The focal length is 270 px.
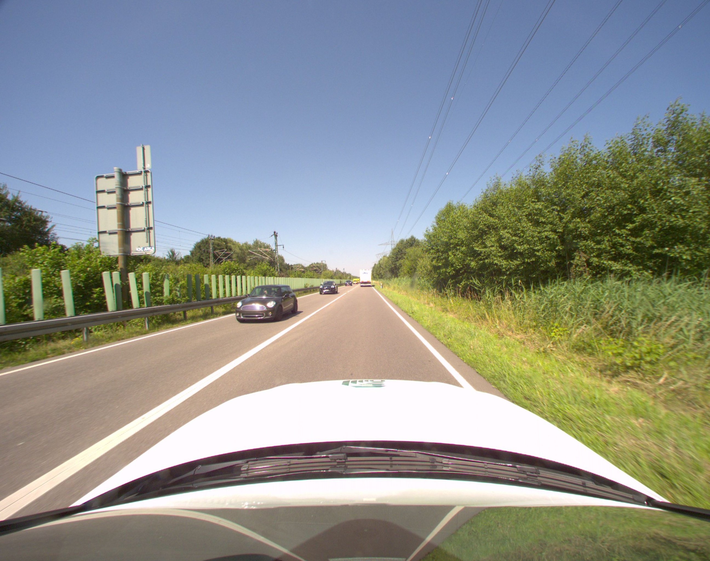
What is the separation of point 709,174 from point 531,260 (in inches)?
182

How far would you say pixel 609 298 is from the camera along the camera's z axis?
5.44 meters

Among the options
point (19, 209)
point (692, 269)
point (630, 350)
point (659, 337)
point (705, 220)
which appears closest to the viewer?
point (630, 350)

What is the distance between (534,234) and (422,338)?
19.1 ft

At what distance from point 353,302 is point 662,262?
14.5 meters

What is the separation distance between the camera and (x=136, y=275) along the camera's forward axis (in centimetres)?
919

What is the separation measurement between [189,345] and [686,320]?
32.5ft

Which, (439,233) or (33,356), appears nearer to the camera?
(33,356)

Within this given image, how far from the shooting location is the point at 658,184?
7507mm

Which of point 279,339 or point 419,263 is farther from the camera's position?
point 419,263

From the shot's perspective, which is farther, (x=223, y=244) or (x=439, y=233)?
(x=223, y=244)

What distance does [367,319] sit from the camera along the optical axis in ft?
33.8

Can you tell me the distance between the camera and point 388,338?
275 inches

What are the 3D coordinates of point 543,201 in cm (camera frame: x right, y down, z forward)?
(669, -278, 968)

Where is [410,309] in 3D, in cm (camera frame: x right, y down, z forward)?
(231, 138, 1212)

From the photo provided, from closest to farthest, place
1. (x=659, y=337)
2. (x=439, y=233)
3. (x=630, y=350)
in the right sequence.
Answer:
(x=630, y=350) → (x=659, y=337) → (x=439, y=233)

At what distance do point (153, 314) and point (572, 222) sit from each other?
14.5m

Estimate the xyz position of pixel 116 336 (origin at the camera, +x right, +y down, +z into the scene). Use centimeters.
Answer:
(-700, 164, 764)

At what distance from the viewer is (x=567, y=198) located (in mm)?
8889

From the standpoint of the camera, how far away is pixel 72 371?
4.82 metres

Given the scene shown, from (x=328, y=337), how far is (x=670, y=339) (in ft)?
21.8

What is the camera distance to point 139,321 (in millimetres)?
9750

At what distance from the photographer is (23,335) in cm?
576
